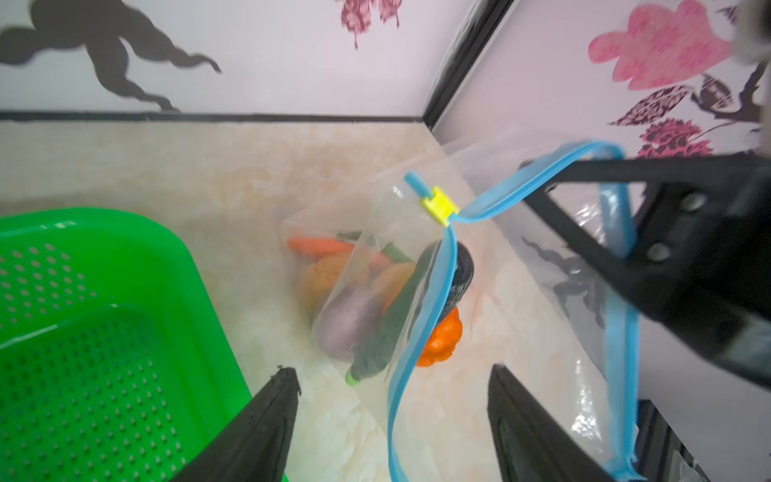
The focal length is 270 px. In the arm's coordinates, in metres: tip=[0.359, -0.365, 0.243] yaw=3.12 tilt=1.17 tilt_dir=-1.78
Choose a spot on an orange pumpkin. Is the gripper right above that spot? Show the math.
Orange pumpkin: pixel (448, 332)
Spot straight below the gripper: (288, 431)
Gap right in the picture ≈ 0.105 m
Gap up in the picture ≈ 0.062 m
Picture right, in the arm's axes = (cos(yaw), sin(yaw)) = (cos(3.12), sin(3.12)) = (-1.000, 0.022)
Picture up, in the arm's axes = (-sin(yaw), cos(yaw)) = (-0.022, -1.000)
Move = gap right · picture right + gap up · picture up = 0.105 · (-1.000, 0.022) + 0.062 · (-0.022, -1.000) = (-0.106, -0.060) m
Goal = tip + move = (0.359, -0.365) + (-0.106, -0.060) = (0.253, -0.425) m
Length of the move = √((-0.106)² + (-0.060)²) = 0.122 m
Lined up (within 0.02 m)? 0.122 ≥ 0.02, so no
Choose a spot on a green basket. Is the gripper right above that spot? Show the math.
Green basket: pixel (124, 385)
Spot straight below the gripper: (288, 431)
Gap right in the picture ≈ -0.140 m
Gap up in the picture ≈ 0.028 m
Picture right, in the arm's axes = (cos(yaw), sin(yaw)) = (cos(3.12), sin(3.12)) = (-1.000, 0.022)
Picture up, in the arm's axes = (-sin(yaw), cos(yaw)) = (-0.022, -1.000)
Move = gap right · picture right + gap up · picture up = -0.140 · (-1.000, 0.022) + 0.028 · (-0.022, -1.000) = (0.139, -0.031) m
Goal = tip + move = (0.359, -0.365) + (0.139, -0.031) = (0.498, -0.396) m
Length of the move = √(0.139² + (-0.031)²) = 0.142 m
Lined up (within 0.02 m)? 0.142 ≥ 0.02, so no
